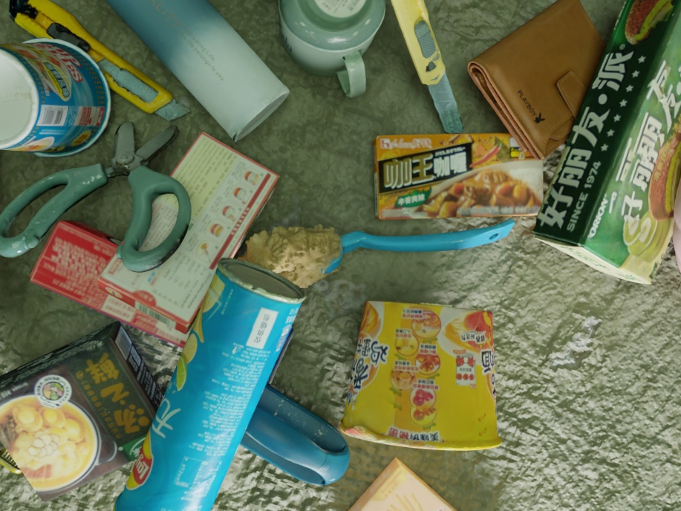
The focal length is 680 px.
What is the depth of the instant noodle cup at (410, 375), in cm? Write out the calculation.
Edges: (339, 426), (497, 426)
Real size across the line of sight ≈ 13.3 cm
Size in pixels = 497 - 339 = 158 px
Depth = focal length * real size / size in pixels = 680 * 13.3 / 158 = 57.2 cm
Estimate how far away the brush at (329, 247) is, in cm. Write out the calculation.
Edges: (238, 249), (498, 240)
Real size across the line of sight ≈ 22.7 cm
Size in pixels = sqrt((498 - 238)^2 + (249 - 240)^2) = 260 px
Depth = focal length * real size / size in pixels = 680 * 22.7 / 260 = 59.4 cm
